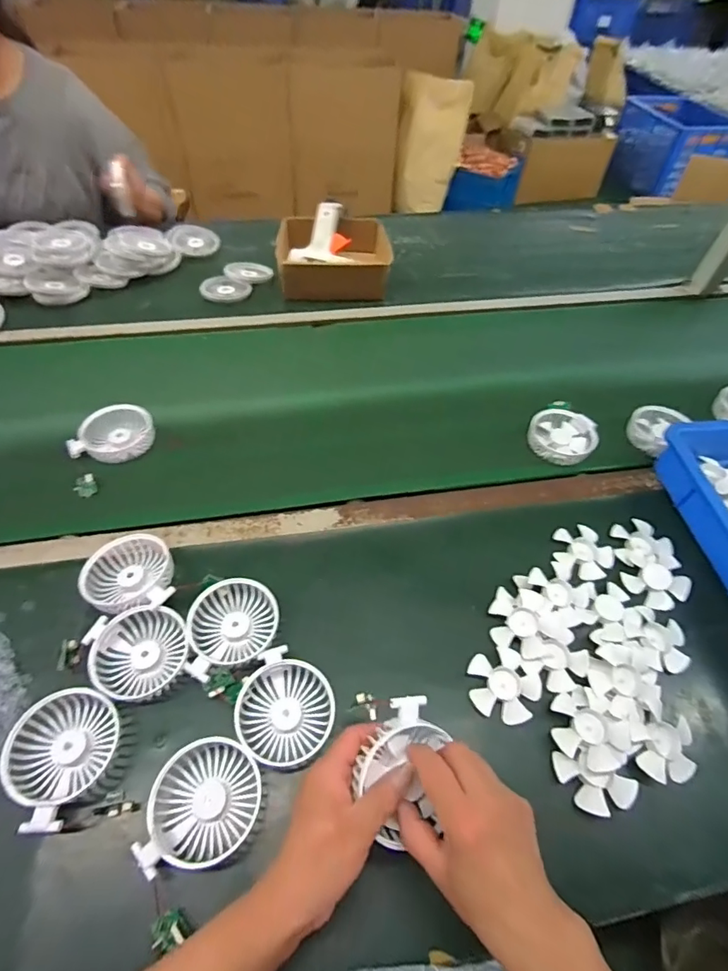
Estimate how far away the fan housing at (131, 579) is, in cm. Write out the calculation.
Edge pixels: (79, 593), (172, 556)
Actual size ≈ 11.1 cm
Size in pixels = √((172 - 79)² + (593 - 556)²) = 100 px
Focal length ≈ 470 px
Depth = focal length · actual size / size in pixels = 470 · 11.1 / 100 = 52.2 cm
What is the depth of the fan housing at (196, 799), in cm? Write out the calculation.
Edge pixels: (202, 738), (202, 870)
Actual size ≈ 11.4 cm
Size in pixels = 870 - 738 = 132 px
Depth = focal length · actual size / size in pixels = 470 · 11.4 / 132 = 40.6 cm
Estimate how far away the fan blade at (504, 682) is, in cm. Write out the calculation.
Edge pixels: (507, 648), (507, 726)
Actual size ≈ 8.0 cm
Size in pixels = 726 - 648 = 78 px
Depth = focal length · actual size / size in pixels = 470 · 8.0 / 78 = 48.2 cm
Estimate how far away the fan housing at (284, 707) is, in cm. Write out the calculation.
Edge pixels: (284, 658), (284, 770)
Actual size ≈ 10.9 cm
Size in pixels = 770 - 658 = 112 px
Depth = focal length · actual size / size in pixels = 470 · 10.9 / 112 = 45.7 cm
